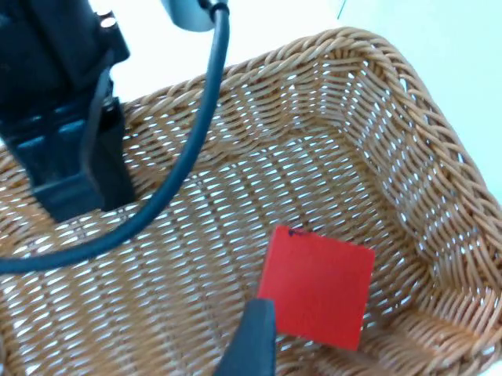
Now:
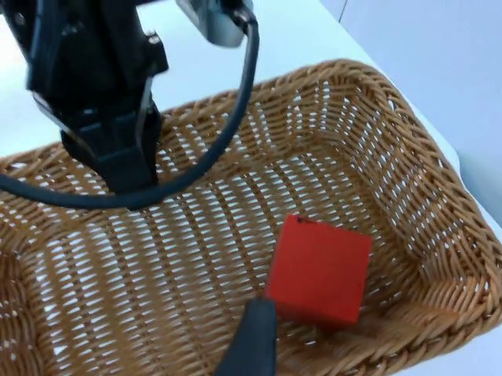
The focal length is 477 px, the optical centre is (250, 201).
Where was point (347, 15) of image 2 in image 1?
[349, 12]
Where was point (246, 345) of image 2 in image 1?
on the gripper
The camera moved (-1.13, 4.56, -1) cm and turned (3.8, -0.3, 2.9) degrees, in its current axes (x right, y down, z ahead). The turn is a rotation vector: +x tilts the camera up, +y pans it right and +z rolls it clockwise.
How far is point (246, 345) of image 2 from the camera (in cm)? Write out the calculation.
Same point in image 1: it moves with the camera, so can't triangulate
Depth by eye ≈ 9.1 cm
